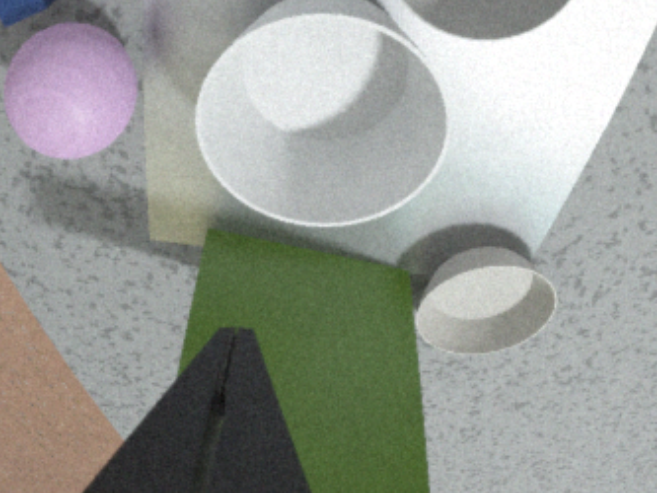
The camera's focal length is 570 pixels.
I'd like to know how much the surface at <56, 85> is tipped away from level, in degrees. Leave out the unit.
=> 37
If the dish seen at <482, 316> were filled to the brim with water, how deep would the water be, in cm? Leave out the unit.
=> 2.5
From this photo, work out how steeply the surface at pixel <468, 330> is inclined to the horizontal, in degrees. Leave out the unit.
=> 63
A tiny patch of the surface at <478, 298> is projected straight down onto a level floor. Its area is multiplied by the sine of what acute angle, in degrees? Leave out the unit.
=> 90
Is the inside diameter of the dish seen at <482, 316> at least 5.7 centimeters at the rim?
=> yes
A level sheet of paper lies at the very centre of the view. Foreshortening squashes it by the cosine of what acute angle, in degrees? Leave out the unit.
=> 46
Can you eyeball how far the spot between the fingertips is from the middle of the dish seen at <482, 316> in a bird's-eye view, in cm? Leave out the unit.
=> 22.0
